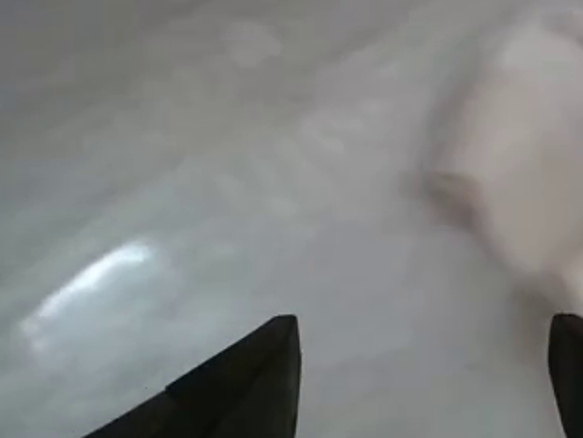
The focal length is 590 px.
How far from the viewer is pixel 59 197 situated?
0.184 m

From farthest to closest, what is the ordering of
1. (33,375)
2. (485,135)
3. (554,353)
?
(485,135), (33,375), (554,353)

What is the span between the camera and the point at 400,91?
9.07 inches

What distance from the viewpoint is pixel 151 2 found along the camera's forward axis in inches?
8.29

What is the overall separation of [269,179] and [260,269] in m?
0.032

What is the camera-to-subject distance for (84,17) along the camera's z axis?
0.202 metres

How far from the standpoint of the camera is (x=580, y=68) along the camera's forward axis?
263 mm

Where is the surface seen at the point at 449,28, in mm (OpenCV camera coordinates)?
(67, -81, 246)

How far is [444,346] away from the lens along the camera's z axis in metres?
0.206

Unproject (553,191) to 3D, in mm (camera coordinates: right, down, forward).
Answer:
(111, -12, 239)

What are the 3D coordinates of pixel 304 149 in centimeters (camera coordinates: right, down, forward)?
(0.5, -2.4, 21.1)

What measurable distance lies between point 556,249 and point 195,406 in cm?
20.0

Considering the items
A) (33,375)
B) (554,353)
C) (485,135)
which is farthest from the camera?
(485,135)

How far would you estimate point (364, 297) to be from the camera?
0.203 m

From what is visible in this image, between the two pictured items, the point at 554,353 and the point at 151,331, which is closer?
the point at 554,353

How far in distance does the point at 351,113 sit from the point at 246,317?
86 millimetres

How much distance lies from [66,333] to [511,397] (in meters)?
0.152

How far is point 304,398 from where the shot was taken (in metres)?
0.187

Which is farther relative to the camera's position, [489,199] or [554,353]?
[489,199]

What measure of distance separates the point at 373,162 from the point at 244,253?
6.0cm

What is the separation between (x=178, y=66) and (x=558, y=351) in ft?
0.518

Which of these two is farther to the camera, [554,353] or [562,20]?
[562,20]

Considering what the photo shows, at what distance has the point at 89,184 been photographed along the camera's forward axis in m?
0.188
